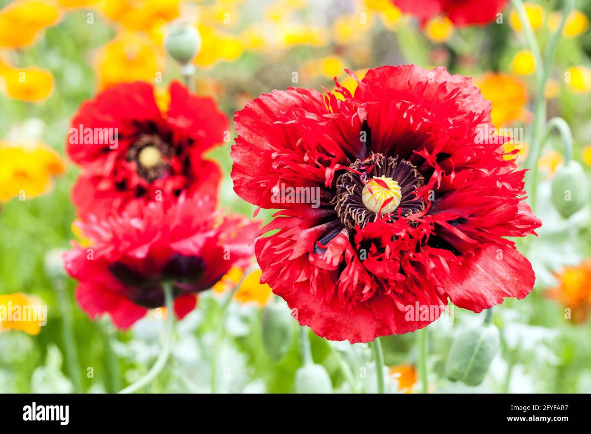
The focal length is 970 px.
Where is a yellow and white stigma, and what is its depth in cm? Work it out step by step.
Location: (382, 195)
Edge pixels: (362, 198), (401, 193)
Span in pixels = √((401 − 362)² + (198 − 193)²) = 39 px
Real span ≈ 1.3 cm
Distance from the camera = focal length × real span / span in pixels = 970 × 1.3 / 39 = 32.3 cm
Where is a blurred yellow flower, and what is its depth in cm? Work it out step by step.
Location: (128, 60)
Edge pixels: (96, 67), (162, 52)
Span in pixels = √((162 − 96)² + (67 − 52)²) = 68 px
Real span ≈ 4.4 cm
Distance from the camera = focal length × real span / span in pixels = 970 × 4.4 / 68 = 62.8 cm
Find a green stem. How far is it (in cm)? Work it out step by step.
Location: (220, 331)
Edge pixels: (212, 392), (245, 271)
Span in pixels = √((245 − 212)² + (392 − 271)²) = 125 px
Real span ≈ 5.0 cm
Distance from the camera = focal length × real span / span in pixels = 970 × 5.0 / 125 = 38.8 cm
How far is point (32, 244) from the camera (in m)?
0.66
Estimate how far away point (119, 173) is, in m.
0.44
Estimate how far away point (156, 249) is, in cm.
35.7
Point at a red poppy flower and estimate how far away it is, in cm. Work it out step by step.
Location: (383, 202)
Edge pixels: (234, 145), (529, 264)
Span in pixels = √((529 − 234)² + (264 − 145)²) = 318 px
Real span ≈ 10.0 cm
Distance from the camera = focal length × real span / span in pixels = 970 × 10.0 / 318 = 30.5 cm
